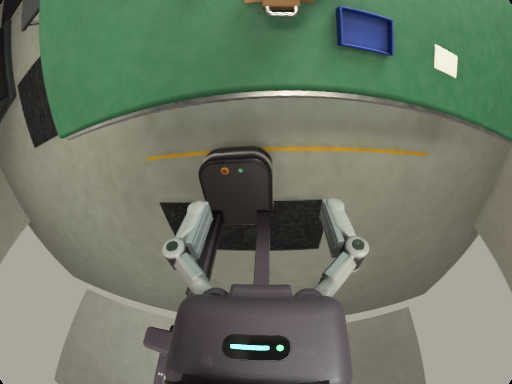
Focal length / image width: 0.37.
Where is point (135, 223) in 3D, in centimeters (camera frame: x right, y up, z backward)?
(-144.0, -37.6, -195.4)

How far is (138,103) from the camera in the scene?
1.253ft

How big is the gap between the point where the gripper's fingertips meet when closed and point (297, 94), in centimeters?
39.1

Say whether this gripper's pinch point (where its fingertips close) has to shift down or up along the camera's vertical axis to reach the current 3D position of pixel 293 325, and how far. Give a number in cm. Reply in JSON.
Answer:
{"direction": "down", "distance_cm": 2.8}

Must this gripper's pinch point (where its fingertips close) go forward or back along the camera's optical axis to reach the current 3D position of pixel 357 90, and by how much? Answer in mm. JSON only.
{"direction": "forward", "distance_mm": 227}

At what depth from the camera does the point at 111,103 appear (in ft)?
1.23

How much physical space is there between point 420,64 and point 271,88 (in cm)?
39.6

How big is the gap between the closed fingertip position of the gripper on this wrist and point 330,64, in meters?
0.38

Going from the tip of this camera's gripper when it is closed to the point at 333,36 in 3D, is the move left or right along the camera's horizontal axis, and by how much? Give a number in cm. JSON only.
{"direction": "right", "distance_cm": 15.4}

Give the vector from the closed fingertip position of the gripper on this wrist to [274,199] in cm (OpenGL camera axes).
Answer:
(15.2, -5.3, -150.1)

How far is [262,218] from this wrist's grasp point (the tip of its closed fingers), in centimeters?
117.1

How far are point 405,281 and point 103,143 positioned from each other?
514.4cm

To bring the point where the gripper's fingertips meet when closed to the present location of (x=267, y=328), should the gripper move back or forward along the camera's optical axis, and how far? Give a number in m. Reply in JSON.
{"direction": "back", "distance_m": 0.074}

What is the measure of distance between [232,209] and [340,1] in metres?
1.28

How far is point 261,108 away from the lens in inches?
46.34

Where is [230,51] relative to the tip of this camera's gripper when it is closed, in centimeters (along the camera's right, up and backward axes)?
(-5.8, 29.9, -19.8)

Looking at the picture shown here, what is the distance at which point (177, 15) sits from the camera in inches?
10.22

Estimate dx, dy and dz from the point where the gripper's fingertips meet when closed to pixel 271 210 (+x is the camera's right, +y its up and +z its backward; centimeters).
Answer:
(10.3, -12.0, -122.2)

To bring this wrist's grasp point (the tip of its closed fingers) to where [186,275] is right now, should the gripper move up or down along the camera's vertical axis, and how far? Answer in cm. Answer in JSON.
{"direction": "down", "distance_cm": 2.7}

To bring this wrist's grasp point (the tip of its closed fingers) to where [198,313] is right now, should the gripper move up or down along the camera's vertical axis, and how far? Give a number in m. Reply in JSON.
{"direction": "down", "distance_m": 0.027}
